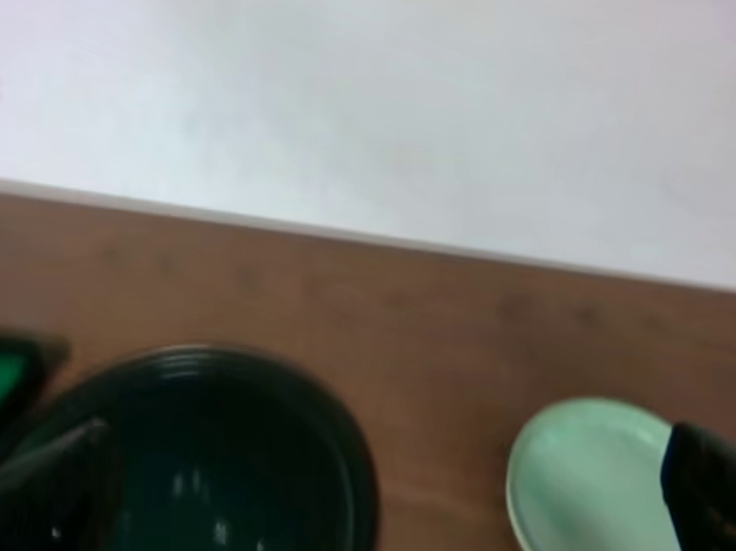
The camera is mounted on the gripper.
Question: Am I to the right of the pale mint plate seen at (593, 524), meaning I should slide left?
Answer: No.

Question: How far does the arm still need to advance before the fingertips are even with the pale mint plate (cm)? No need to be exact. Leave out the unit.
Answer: 26

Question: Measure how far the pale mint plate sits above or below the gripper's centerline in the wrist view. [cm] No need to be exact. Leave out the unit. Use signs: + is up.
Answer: -31

